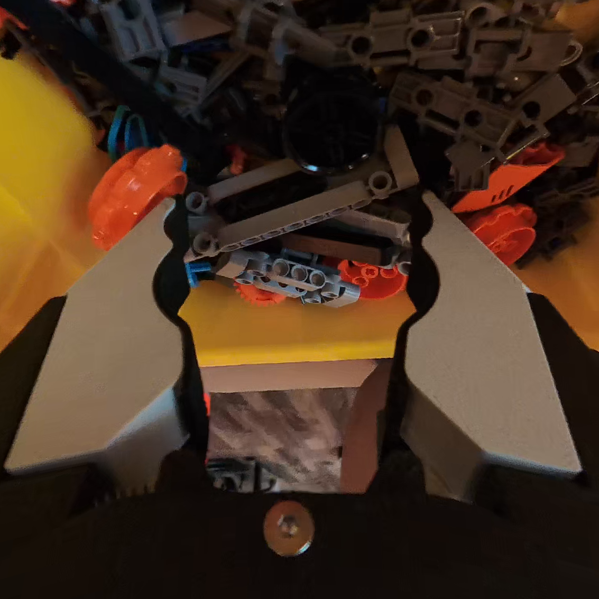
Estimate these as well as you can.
Q: When you look at this photo, can you tell me which of the two, the surface at column 516, row 22 or the surface at column 185, row 150, is positioned farther away from the camera that took it?
[A] the surface at column 516, row 22 [B] the surface at column 185, row 150
A: [B] the surface at column 185, row 150
Q: distance camera the surface at column 570, row 146
[A] 93.6 cm [B] 26.3 cm [C] 13.9 cm [D] 49.6 cm
A: [C] 13.9 cm
Q: Is the surface at column 188, row 89 or is the surface at column 95, row 414 the farther one from the camera?
[A] the surface at column 188, row 89 [B] the surface at column 95, row 414
A: [A] the surface at column 188, row 89
Q: does the surface at column 233, row 18 sit closer to the lens than the surface at column 135, row 120 does
[A] No [B] Yes
A: [B] Yes
Q: Calculate the distance from the surface at column 516, row 22 to the surface at column 188, row 89.
[A] 4.5 cm [B] 9.4 cm
A: [B] 9.4 cm
